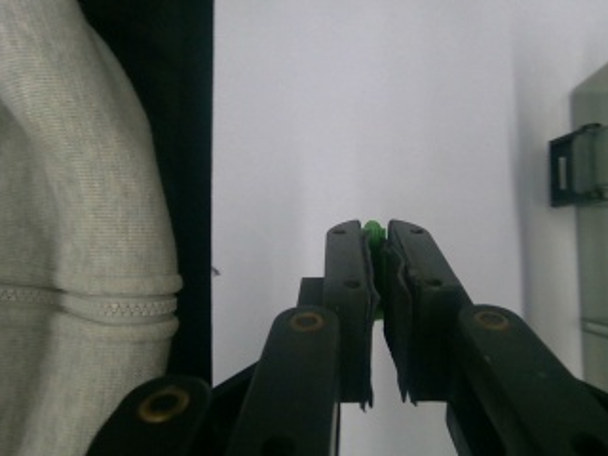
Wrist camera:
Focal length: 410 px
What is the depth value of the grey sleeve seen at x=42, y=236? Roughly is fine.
21 cm
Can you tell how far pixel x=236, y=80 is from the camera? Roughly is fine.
17 cm
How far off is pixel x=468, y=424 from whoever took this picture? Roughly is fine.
7 cm
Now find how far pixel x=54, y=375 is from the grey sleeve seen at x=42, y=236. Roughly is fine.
6 cm
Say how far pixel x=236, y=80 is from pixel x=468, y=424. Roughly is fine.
15 cm
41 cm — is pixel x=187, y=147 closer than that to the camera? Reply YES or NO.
YES
